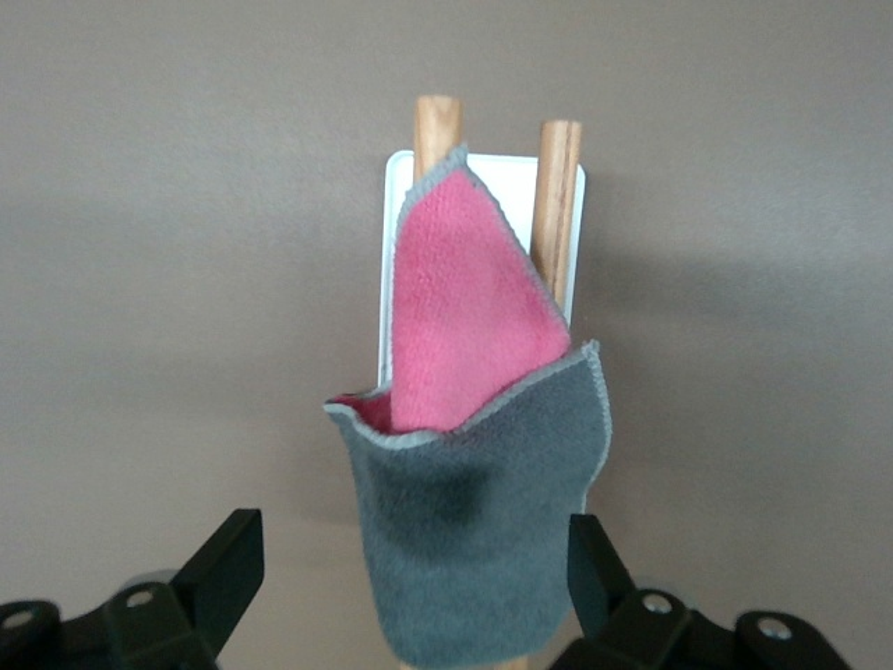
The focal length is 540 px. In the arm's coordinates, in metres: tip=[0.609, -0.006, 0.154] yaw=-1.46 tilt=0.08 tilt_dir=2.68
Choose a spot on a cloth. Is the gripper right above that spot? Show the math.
Cloth: at (475, 531)
Spot straight below the gripper: (424, 507)
Offset right in the picture ~ 0.018 m
Offset up in the picture ~ -0.013 m
Picture right, in the arm's axes = (cos(yaw), sin(yaw)) = (cos(-1.46), sin(-1.46)) = (0.111, -0.994)
Picture up, in the arm's axes = (-sin(yaw), cos(yaw)) = (0.994, 0.111)
Move = offset right * picture right + offset up * picture up = 0.018 * (0.111, -0.994) + (-0.013) * (0.994, 0.111) = (-0.011, -0.019) m
Target = tip + move = (0.609, -0.006) + (-0.011, -0.019) = (0.598, -0.025) m
Distance to move = sqrt((-0.011)**2 + (-0.019)**2) = 0.022 m
Lined up (within 0.02 m)? 0.022 >= 0.02, so no
